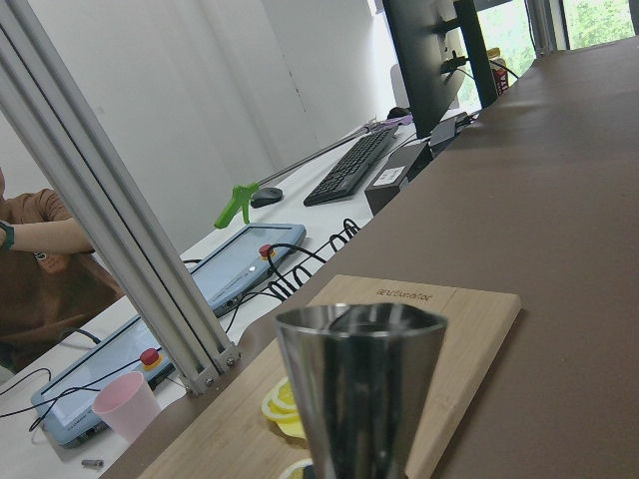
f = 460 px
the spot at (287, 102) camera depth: 7.9 feet
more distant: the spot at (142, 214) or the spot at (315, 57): The spot at (315, 57)
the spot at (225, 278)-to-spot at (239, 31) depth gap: 4.5 feet
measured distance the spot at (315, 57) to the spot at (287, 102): 0.9 feet
